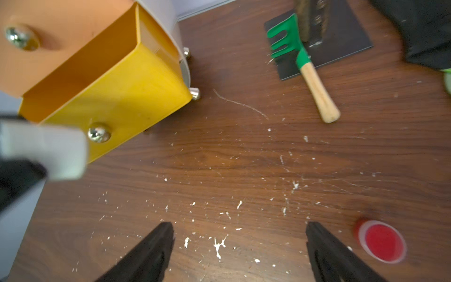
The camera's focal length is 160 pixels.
What forward distance along the approach axis separates the fingertips from the open yellow drawer at x=117, y=97? I need it in cm. Digits only. 10.9
To aim at the open yellow drawer at x=117, y=97, where should the TCP go, across and up or down? I need it in cm. left: 12.5, up: 5.2
